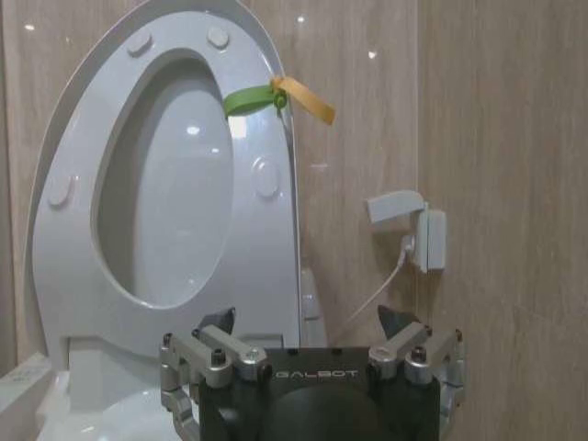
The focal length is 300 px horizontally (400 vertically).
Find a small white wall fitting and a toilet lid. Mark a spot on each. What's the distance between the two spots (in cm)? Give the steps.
Small white wall fitting: at (405, 202), depth ≈ 62.8 cm
Toilet lid: at (163, 227), depth ≈ 48.0 cm
Offset in the image plane ≈ 44.8 cm
Depth offset = 62.8 - 48.0 = 14.8 cm
Straight-line distance = √(offset in the image plane² + depth offset²) = √(44.8² + 14.8²) = 47.2 cm
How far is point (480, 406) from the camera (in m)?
0.50
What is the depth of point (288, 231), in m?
0.39
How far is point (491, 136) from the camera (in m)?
0.47
